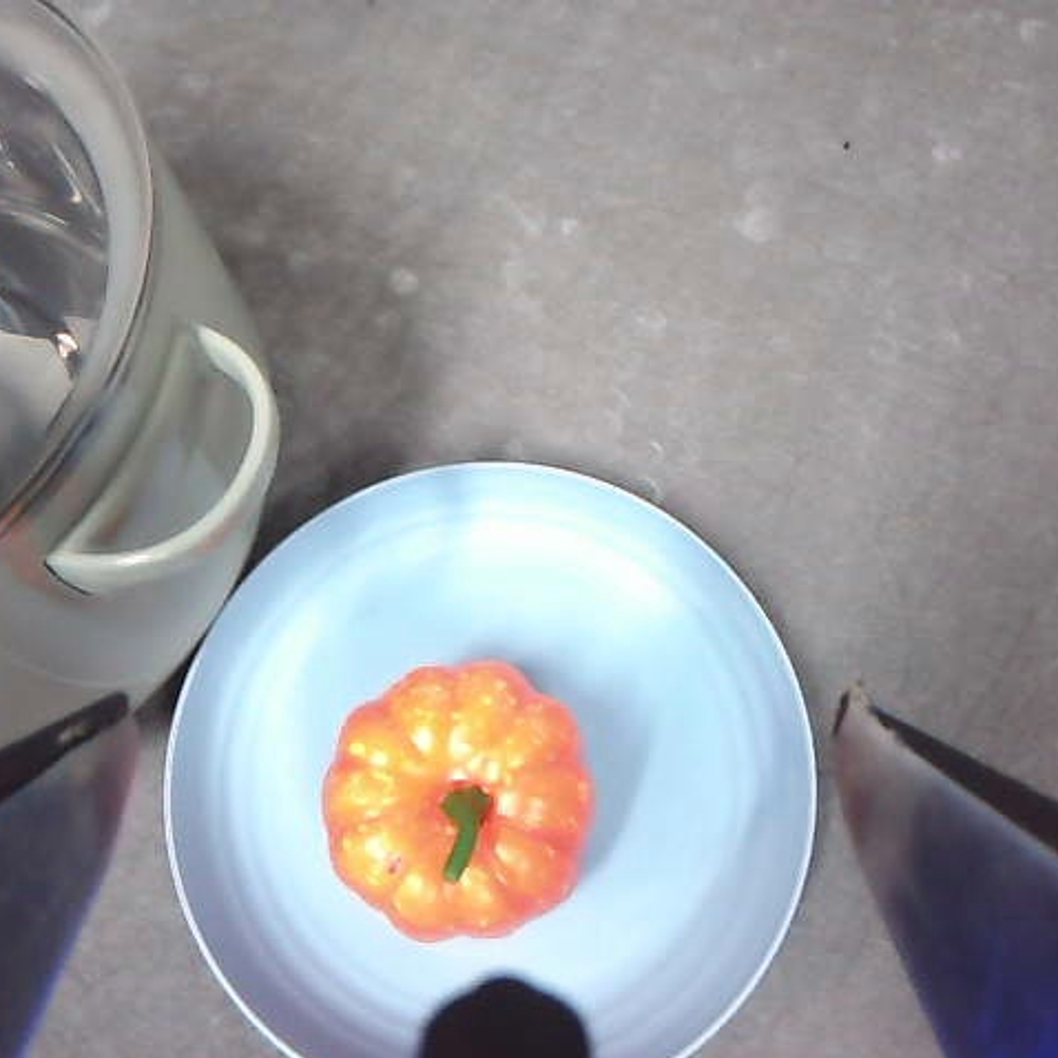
<question>Teleop here, how wide is the pumpkin located at column 454, row 800 so I can set the jaws, in millimeters? Roughly is fine. Don't use digits.</question>
<answer>seventy-six millimetres</answer>
<question>Who's closer to the camera, the pumpkin located at column 454, row 800 or the plate located at column 649, row 623?</question>
<answer>the pumpkin</answer>
<question>I need the actual distance from the pumpkin located at column 454, row 800 to the plate located at column 649, row 623, not the on-screen one. (in millimeters) Roughly is fine. Don't use digits.</question>
<answer>one hundred six millimetres</answer>
